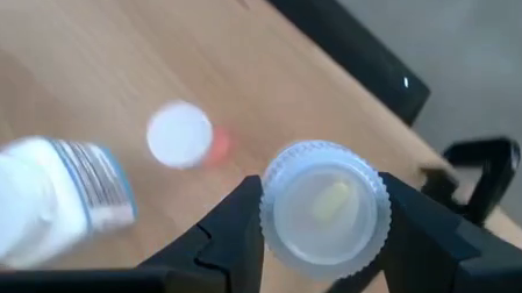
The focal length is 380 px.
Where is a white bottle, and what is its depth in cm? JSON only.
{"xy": [19, 199], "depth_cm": 12.9}
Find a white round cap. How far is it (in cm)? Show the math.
Position in the image: (324, 200)
Opposite edges: (325, 142), (325, 278)
Apparent span = 278 − 142 = 136 px
Real span ≈ 3.4 cm
Distance from the camera = focal length × real span / apparent span = 380 × 3.4 / 136 = 9.5 cm
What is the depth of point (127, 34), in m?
0.221
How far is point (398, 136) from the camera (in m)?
0.215
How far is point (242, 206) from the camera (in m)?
0.083
